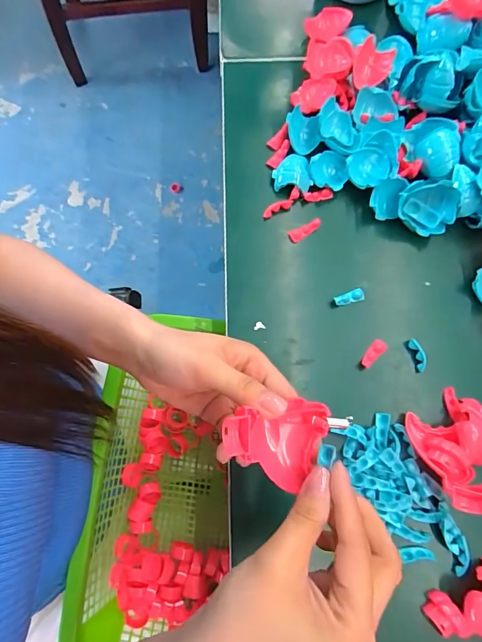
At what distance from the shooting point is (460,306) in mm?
369

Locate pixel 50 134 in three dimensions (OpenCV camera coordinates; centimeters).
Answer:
(-64.4, -61.6, 126.2)

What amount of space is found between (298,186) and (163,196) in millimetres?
943

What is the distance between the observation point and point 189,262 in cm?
115.1

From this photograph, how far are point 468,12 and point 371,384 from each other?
35.2 centimetres

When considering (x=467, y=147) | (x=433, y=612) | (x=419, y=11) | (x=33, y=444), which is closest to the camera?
(x=33, y=444)

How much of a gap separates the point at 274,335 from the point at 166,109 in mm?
1286

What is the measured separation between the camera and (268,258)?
0.368 metres

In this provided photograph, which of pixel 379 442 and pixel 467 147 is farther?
pixel 467 147

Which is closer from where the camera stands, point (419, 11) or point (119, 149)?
point (419, 11)

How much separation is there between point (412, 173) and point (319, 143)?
90 mm

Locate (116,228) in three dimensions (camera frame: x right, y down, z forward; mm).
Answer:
(-398, -286, 1189)

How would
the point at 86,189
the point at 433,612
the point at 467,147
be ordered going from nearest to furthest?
the point at 433,612 → the point at 467,147 → the point at 86,189

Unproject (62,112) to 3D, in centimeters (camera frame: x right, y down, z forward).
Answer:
(-62.0, -70.9, 130.3)

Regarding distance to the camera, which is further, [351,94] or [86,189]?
[86,189]

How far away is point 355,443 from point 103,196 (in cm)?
115.5

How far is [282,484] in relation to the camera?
22.6cm

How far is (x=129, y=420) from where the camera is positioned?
0.418 m

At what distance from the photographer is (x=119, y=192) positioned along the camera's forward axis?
3.996ft

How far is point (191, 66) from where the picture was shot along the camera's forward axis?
1370mm

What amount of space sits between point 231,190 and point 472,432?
302 mm

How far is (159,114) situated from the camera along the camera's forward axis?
4.413ft

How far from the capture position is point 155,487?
1.373ft
